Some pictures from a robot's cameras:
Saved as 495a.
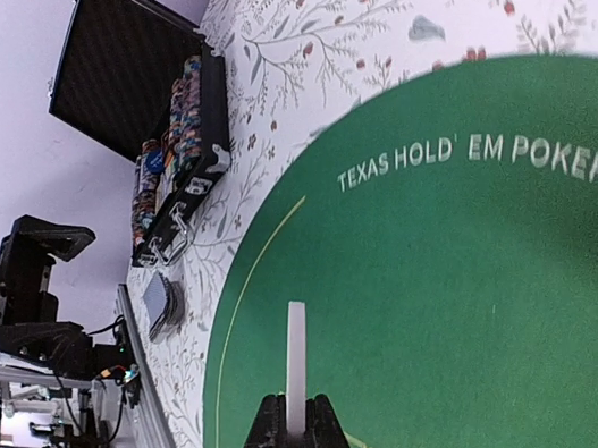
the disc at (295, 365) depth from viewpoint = 9.0 cm
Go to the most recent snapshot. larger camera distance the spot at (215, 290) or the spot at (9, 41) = The spot at (9, 41)
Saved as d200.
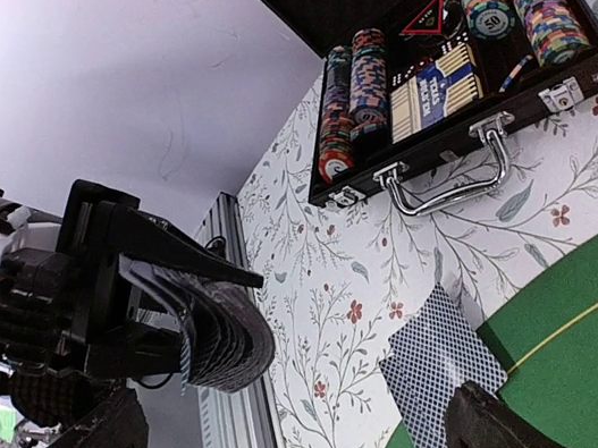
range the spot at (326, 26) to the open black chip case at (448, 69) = 22.0 cm
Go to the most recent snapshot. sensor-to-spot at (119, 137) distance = 60.3 cm
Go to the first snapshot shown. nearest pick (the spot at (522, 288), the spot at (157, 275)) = The spot at (522, 288)
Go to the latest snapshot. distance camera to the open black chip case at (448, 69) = 27.7 cm
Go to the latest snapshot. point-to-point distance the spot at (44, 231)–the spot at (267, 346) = 11.2 cm
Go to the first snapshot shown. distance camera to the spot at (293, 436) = 8.1 cm
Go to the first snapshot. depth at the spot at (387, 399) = 18.6 cm
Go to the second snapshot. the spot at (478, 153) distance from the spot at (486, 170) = 1.7 cm
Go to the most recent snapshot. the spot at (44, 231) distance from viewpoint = 15.0 cm
